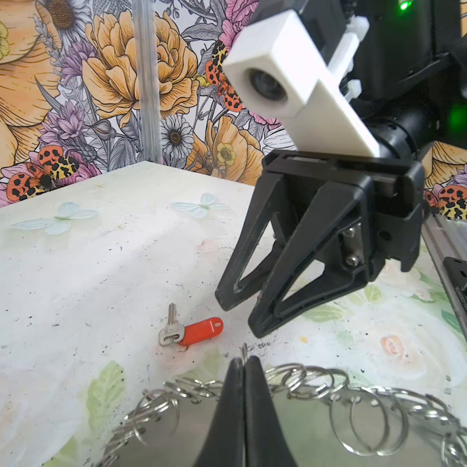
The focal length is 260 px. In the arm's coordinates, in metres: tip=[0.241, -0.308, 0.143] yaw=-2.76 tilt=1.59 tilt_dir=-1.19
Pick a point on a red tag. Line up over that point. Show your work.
Red tag: pixel (201, 329)
Going straight down, the gripper lands: below the image
Offset right in the image: about -0.033 m
Offset up in the image: about 0.134 m
Image right, in the arm's axes = (cos(yaw), sin(yaw)) = (cos(-2.76), sin(-2.76)) = (-0.928, -0.372)
Image up, in the arm's axes = (-sin(yaw), cos(yaw)) = (0.372, -0.928)
Move = offset right * image right + offset up * image up = -0.033 * (-0.928, -0.372) + 0.134 * (0.372, -0.928) = (0.080, -0.112) m
New position = tip + move = (0.241, -0.308) + (0.080, -0.112) = (0.321, -0.420) m
Length of the move = sqrt(0.080^2 + (-0.112)^2) = 0.138 m
Lined up to begin with (within 0.02 m)? 0.138 >= 0.02, so no
